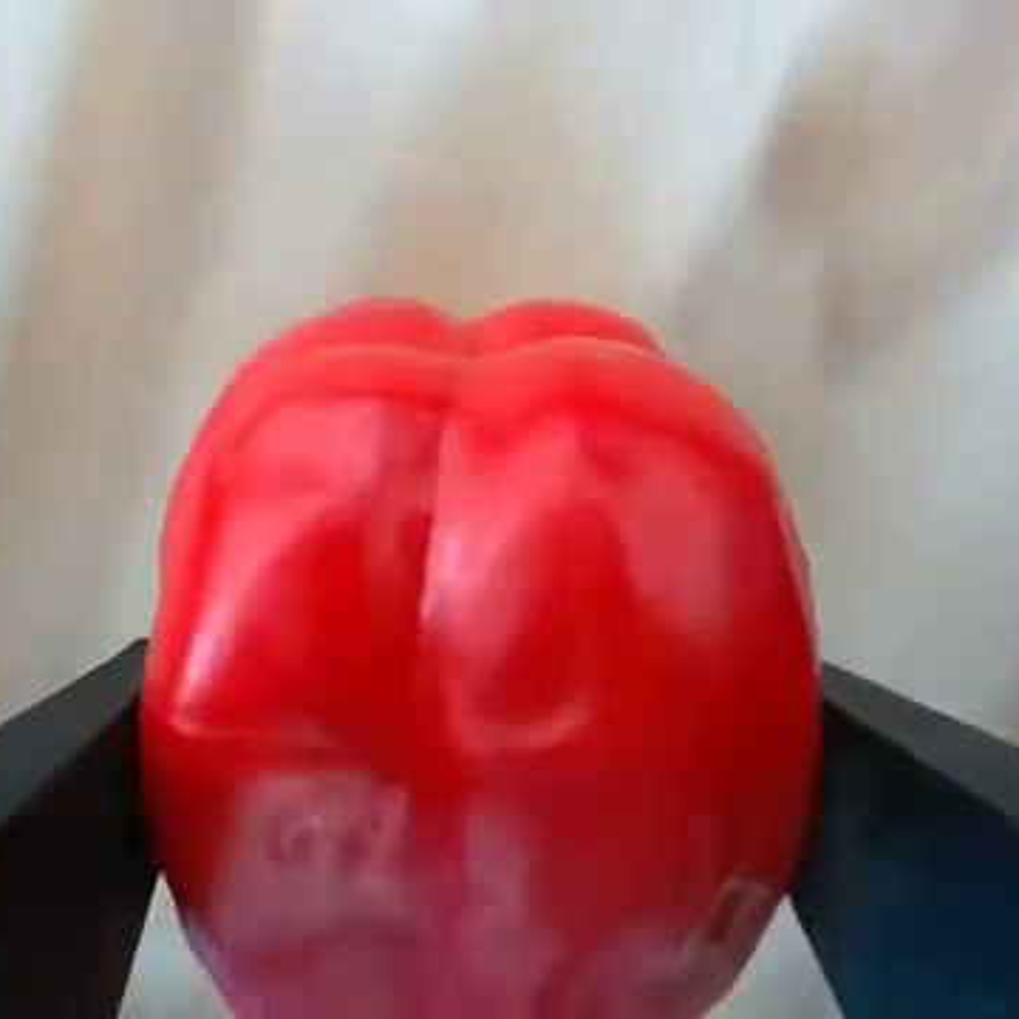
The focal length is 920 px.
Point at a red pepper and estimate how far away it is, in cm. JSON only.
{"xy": [479, 680], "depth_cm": 7.0}
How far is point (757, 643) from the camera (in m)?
0.075
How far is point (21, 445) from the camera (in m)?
0.145
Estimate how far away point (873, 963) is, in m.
0.079
